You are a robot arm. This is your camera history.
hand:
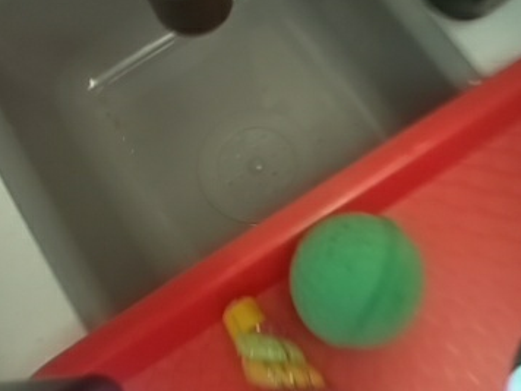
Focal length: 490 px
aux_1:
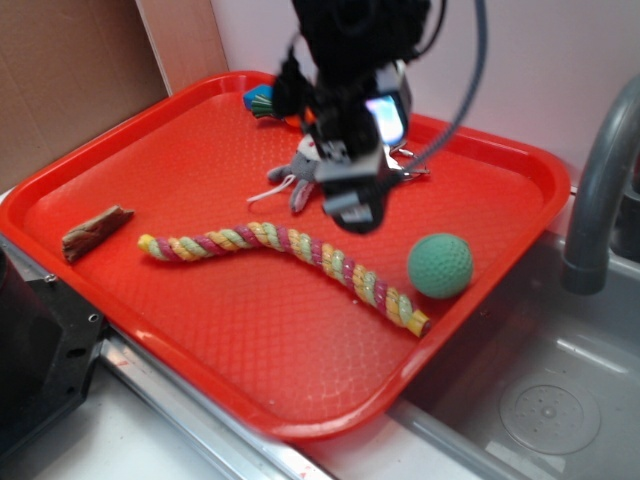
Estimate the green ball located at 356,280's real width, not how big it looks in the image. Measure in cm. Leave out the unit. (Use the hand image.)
3.9
